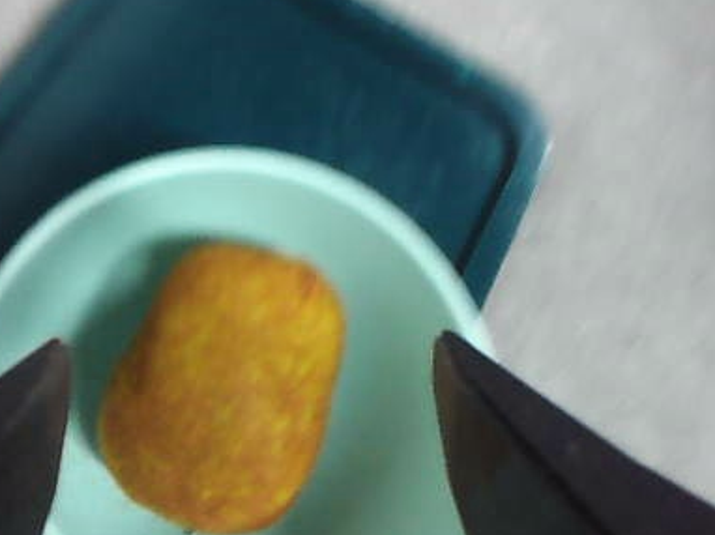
Is the width of the orange-brown fruit @ (214, 412) above 11cm?
=> no
distance camera the orange-brown fruit @ (214, 412)
=> 19.5cm
I'd like the distance from the camera to the teal bowl @ (367, 534).
=> 21.1cm
